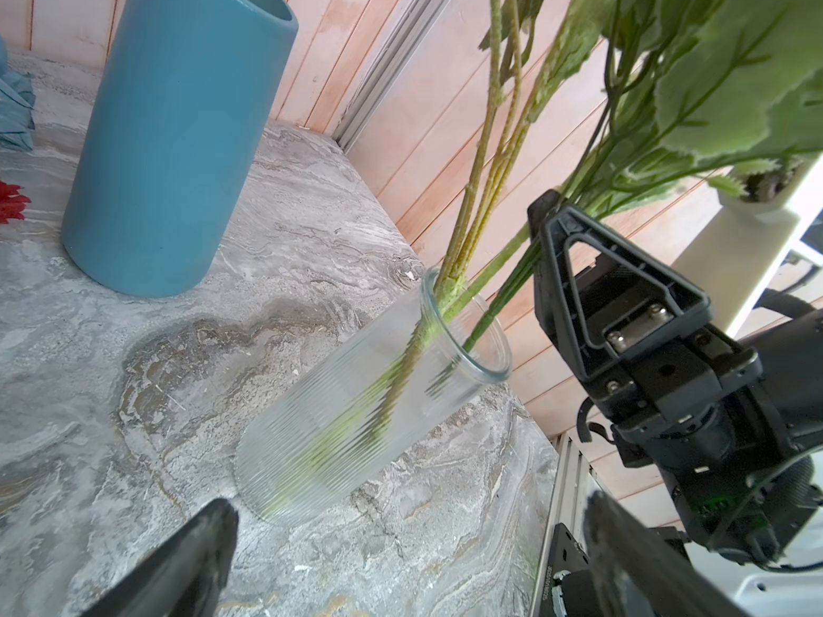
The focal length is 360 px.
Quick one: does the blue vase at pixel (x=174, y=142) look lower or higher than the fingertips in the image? The blue vase at pixel (x=174, y=142) is higher in the image.
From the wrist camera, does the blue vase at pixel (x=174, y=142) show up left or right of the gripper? The blue vase at pixel (x=174, y=142)? left.
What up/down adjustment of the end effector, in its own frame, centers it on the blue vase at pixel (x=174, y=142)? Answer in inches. It's 3.0 inches up.
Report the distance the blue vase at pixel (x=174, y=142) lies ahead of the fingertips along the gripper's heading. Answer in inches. Around 6.5 inches to go.
